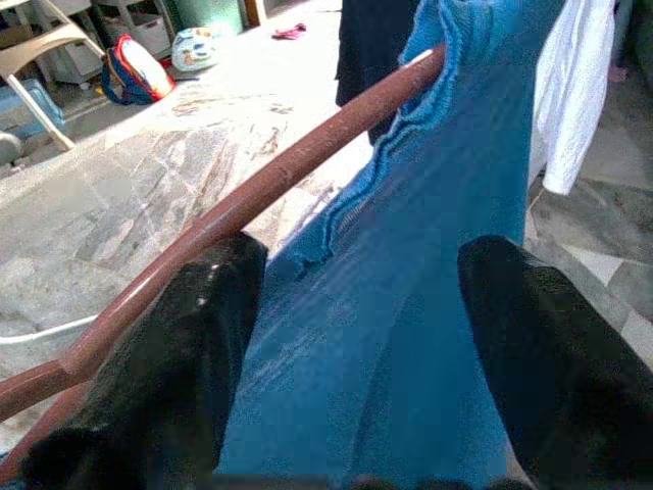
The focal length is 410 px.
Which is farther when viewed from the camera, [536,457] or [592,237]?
[592,237]

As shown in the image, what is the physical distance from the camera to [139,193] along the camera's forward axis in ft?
4.475

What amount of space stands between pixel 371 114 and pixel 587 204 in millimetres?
1187

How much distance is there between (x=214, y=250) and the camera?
0.278 feet

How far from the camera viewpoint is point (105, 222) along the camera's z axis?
4.209 ft

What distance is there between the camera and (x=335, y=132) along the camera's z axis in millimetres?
95

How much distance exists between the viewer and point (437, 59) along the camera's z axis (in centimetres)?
9.9

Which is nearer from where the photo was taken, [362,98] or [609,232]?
[362,98]

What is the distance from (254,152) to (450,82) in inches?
55.61

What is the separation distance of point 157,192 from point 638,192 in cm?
140.6

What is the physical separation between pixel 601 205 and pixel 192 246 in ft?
4.044

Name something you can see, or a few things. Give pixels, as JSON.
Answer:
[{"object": "reddish-brown hanger", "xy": [255, 195]}]

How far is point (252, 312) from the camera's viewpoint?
8.5 cm

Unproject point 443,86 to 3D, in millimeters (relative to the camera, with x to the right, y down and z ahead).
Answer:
(28, -38, 100)

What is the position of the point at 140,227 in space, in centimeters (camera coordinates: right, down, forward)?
(-56.4, -4.5, 124.2)

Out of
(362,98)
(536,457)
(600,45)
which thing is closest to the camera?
(536,457)

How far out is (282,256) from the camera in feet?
0.348

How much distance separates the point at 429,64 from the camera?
0.099 meters
